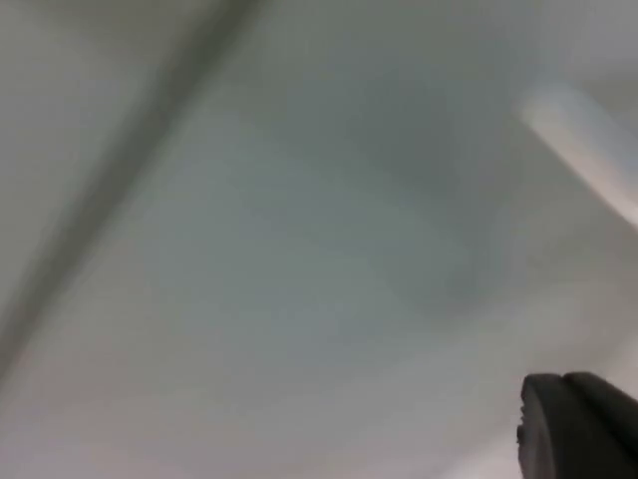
Find the depth of point (39, 96). Report lengths in inches. Number only. Answer: 9.3
Of point (88, 202) and point (514, 378), is the latter farther from the camera? (yes/no) Answer: No.
Let me know the depth of point (339, 428). Report lengths in inches. Number only. Answer: 9.0
Point (290, 344) closer than 6in to the lens? (yes/no) Answer: No.
